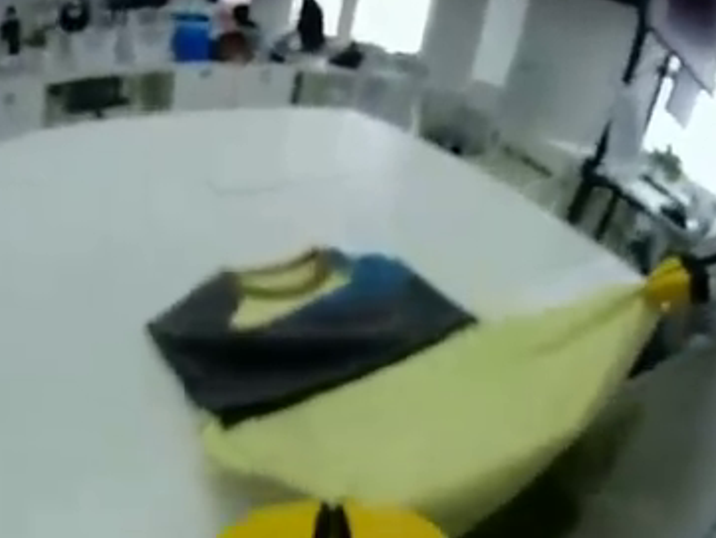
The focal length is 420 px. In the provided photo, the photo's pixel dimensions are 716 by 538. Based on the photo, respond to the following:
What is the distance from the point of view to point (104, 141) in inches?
31.68

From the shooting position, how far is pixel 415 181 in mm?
890

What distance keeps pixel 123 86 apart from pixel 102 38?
1.00 meters

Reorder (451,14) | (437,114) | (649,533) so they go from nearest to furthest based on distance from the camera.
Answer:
(649,533), (437,114), (451,14)

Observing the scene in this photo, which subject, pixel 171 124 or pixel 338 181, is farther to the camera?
pixel 171 124

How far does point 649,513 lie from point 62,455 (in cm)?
52.5

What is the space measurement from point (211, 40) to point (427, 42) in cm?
284.0

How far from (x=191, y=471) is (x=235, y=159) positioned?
66.4 centimetres

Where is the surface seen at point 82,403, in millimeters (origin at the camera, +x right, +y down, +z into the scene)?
(-226, 104, 279)

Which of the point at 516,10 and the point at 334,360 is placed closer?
the point at 334,360

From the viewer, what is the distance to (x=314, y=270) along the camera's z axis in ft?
1.64

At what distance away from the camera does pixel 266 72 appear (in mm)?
2406

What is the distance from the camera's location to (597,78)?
377.6 cm

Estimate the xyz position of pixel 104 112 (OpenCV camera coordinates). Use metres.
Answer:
(-1.869, -1.259, 2.627)

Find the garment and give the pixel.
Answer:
(421, 425)

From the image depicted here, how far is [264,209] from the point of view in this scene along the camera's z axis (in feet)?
2.06

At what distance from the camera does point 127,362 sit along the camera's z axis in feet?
1.08

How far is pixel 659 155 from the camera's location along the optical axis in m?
2.88
